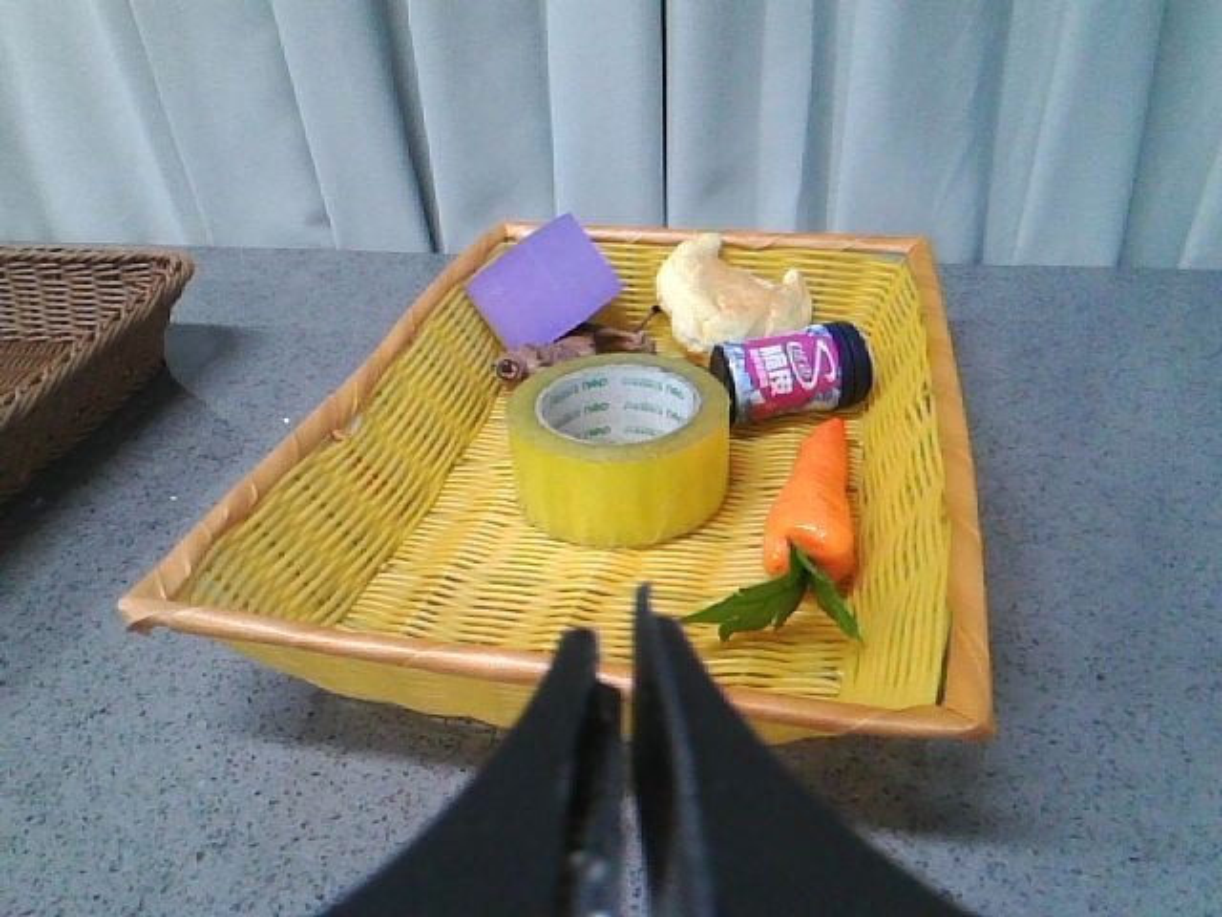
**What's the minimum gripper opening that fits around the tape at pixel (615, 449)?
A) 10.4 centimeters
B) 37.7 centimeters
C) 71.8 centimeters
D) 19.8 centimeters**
A)

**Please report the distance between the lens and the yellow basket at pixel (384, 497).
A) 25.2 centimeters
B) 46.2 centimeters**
B)

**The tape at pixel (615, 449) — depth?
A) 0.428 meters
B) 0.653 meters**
A)

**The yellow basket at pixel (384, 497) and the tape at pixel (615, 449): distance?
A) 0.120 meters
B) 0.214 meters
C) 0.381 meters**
A)

